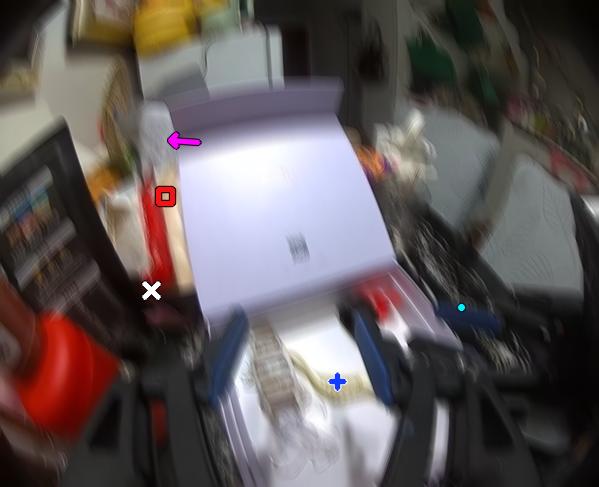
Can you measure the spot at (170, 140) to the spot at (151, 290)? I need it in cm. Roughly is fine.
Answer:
Just about 22 cm.
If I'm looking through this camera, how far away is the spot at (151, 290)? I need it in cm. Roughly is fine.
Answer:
I'd say 21 cm.
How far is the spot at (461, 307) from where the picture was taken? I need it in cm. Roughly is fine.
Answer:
About 14 cm from the camera.
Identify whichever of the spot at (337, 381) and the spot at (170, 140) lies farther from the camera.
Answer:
the spot at (170, 140)
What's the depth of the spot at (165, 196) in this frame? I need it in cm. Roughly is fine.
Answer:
It's 23 cm away.
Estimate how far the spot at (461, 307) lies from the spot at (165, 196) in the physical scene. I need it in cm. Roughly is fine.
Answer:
It's about 31 cm.
